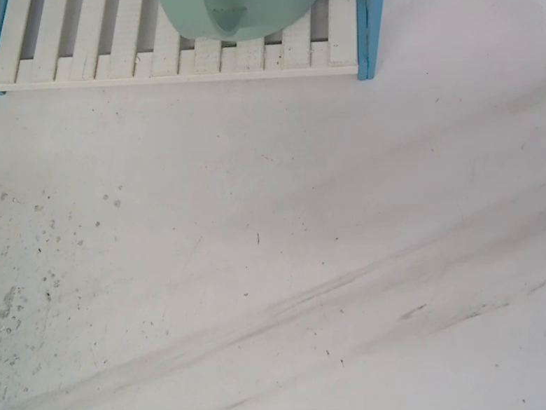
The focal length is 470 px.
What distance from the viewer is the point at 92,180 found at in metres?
0.335

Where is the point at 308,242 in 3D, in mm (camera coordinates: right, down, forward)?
(22, 21, 299)

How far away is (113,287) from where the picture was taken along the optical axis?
12.30 inches

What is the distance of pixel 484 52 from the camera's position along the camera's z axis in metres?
0.311

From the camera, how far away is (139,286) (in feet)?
1.017

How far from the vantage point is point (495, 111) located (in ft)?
0.986

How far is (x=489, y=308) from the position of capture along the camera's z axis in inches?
10.75

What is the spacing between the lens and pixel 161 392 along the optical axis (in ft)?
0.954

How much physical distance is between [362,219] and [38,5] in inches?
11.88

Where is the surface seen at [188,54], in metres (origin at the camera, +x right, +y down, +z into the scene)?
(-0.060, -0.100, 0.331)

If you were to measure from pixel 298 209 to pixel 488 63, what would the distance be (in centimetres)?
15.5

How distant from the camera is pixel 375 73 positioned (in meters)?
0.320

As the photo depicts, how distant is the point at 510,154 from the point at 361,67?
10.6cm

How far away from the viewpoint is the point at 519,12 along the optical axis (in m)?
0.314

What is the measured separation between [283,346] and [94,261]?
0.455ft

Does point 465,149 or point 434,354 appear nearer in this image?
point 434,354

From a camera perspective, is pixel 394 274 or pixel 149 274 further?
pixel 149 274

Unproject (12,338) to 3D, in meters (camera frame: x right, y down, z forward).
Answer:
(-0.174, 0.082, 0.315)

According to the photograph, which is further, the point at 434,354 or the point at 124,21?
the point at 124,21

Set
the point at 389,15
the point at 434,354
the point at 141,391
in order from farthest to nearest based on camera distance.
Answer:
the point at 389,15
the point at 141,391
the point at 434,354

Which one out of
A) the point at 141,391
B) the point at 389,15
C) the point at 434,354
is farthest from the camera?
the point at 389,15

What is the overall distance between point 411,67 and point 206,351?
21.8 centimetres

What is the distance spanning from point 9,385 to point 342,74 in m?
0.289
